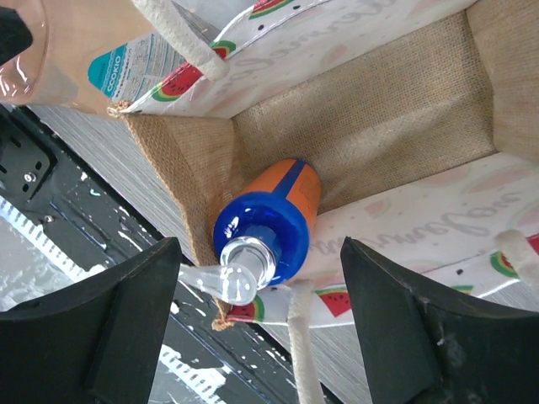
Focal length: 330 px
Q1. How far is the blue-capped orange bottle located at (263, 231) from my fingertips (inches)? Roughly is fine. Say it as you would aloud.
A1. one inch

